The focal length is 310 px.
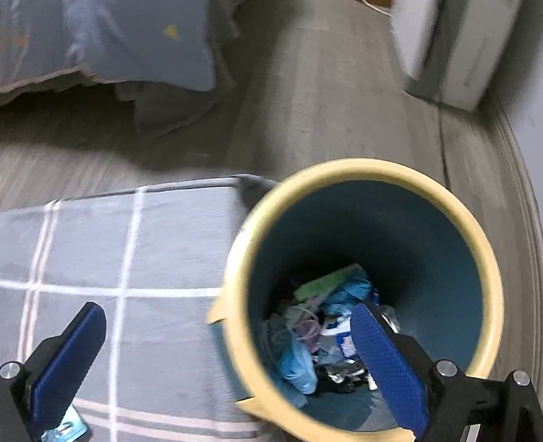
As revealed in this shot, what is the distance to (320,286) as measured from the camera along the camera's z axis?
1.248 feet

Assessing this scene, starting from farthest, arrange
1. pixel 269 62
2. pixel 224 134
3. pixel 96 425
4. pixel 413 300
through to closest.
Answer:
pixel 269 62
pixel 224 134
pixel 413 300
pixel 96 425

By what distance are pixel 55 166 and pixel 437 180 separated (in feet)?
3.00

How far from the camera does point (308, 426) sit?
181 millimetres

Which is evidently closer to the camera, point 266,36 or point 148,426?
point 148,426

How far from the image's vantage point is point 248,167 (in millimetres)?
610

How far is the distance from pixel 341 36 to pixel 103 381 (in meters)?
1.06

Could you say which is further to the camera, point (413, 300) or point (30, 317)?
point (413, 300)

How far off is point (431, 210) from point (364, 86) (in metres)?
0.58

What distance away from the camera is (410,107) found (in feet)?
2.31

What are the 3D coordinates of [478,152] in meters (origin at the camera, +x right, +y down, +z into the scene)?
(0.544, -0.174, 0.642)

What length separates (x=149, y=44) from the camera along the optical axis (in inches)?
16.37

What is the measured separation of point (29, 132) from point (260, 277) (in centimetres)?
89.5

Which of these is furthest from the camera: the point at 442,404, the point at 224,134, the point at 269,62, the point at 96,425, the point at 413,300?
the point at 269,62

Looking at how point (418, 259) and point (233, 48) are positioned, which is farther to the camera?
point (233, 48)

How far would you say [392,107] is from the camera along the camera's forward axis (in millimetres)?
699

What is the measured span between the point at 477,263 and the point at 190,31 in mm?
495

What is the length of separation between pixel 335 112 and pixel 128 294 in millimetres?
609

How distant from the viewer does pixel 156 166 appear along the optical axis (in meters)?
0.61

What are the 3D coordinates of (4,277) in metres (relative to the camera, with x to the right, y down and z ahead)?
(-0.324, 0.070, 0.263)

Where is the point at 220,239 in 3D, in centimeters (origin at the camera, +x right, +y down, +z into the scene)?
(-4.8, 1.7, 28.2)

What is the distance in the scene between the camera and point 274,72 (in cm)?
75.6

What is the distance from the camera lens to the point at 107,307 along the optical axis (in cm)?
25.5
